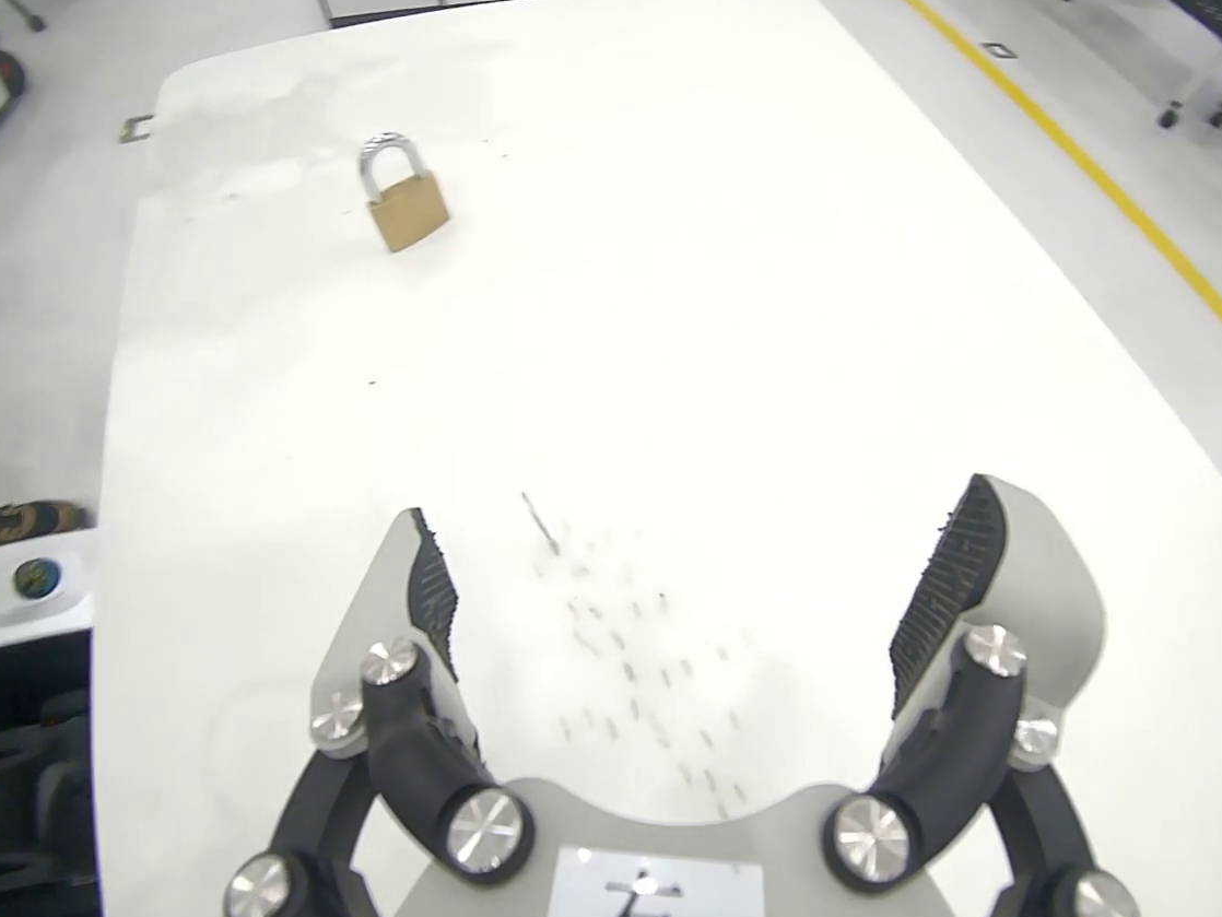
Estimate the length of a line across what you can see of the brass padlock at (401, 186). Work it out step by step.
Physical size ~ 4.1 cm
Edge pixels: (368, 201), (432, 173)
Size in pixels = sqrt((432 - 368)**2 + (201 - 173)**2) = 70 px
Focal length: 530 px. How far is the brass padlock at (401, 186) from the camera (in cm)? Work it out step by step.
Distance = focal length * physical size / size in pixels = 530 * 4.1 / 70 = 31.0 cm
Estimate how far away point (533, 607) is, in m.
0.230
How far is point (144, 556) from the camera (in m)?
0.236
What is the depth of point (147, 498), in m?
0.248
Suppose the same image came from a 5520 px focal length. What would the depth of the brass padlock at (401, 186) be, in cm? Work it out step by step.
Distance = focal length * physical size / size in pixels = 5520 * 4.1 / 70 = 323.3 cm
